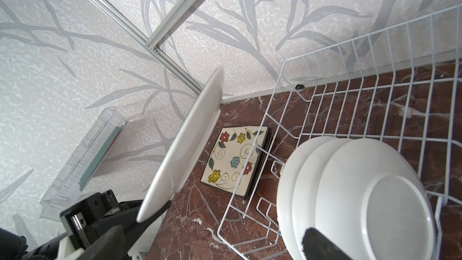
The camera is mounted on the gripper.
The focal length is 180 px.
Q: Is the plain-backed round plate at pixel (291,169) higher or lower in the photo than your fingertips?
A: Higher
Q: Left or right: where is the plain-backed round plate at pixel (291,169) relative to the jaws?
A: Right
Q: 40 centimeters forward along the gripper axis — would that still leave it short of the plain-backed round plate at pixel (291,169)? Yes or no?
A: No
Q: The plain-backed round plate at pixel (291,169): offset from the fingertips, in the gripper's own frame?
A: Right 11.7 centimeters, down 7.2 centimeters, forward 14.4 centimeters
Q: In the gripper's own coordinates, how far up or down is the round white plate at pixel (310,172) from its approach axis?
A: Down 6.3 centimeters
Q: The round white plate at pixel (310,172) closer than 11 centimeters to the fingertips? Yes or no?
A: No
